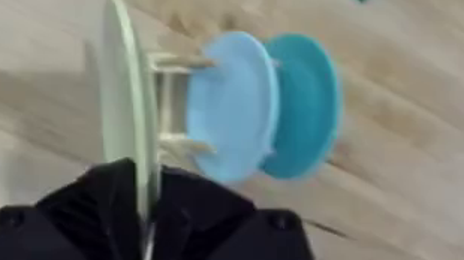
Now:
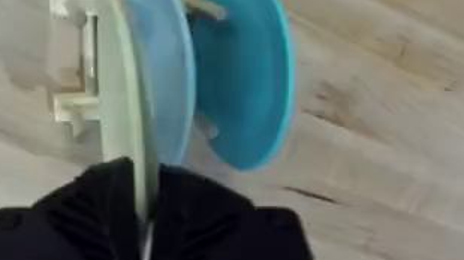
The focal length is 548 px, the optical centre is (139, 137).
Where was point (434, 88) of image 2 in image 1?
[409, 145]
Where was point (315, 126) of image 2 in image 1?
[324, 169]
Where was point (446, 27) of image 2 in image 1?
[412, 99]
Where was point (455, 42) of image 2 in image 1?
[420, 110]
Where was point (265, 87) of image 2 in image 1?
[312, 111]
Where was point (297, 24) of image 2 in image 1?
hidden
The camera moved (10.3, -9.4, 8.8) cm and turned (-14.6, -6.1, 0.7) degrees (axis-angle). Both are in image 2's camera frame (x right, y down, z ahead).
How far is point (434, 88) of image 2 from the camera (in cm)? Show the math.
In image 1: (409, 145)
Lens distortion: small
With the camera's turn undone = (409, 145) rotated by (14.6, 6.1, -0.7) degrees = (495, -5)
Disparity in y = -5 - 88 = -93 px
Pixels from centre = -5 - 137 = -142 px
Depth = (focal length × move down - pixels from centre × move ahead) / disparity = (548 × (-9.4) - (-142) × 8.8) / (-93) = (-5151.2 - (-1249.6)) / (-93) = -3901.6 / (-93) = 42.0 cm
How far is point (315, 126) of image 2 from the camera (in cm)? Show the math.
In image 1: (324, 169)
Lens distortion: small
With the camera's turn undone = (324, 169) rotated by (14.6, 6.1, -0.7) degrees = (396, 23)
Disparity in y = 23 - 126 = -103 px
Pixels from centre = 23 - 137 = -114 px
Depth = (focal length × move down - pixels from centre × move ahead) / disparity = (548 × (-9.4) - (-114) × 8.8) / (-103) = (-5151.2 - (-1003.2)) / (-103) = -4148 / (-103) = 40.3 cm
